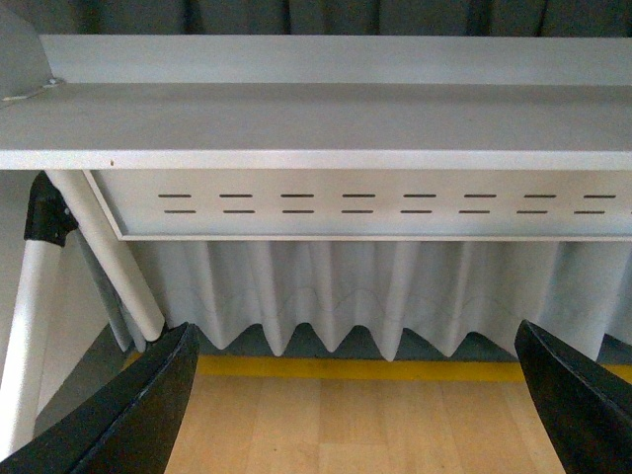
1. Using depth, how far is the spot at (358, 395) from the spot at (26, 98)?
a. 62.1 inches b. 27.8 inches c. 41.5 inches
b
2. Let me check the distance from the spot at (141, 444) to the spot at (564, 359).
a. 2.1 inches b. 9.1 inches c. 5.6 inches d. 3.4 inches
d
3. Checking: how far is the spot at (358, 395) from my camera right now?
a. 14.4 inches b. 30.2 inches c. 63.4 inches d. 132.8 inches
b
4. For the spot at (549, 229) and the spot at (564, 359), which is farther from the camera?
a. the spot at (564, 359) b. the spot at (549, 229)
b
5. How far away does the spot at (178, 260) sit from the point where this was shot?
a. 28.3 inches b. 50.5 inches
a
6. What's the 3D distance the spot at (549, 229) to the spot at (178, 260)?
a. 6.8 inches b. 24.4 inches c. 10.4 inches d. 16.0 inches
b
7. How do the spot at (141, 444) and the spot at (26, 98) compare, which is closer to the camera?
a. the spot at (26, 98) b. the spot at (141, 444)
b
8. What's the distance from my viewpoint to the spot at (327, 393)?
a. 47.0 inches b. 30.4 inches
b
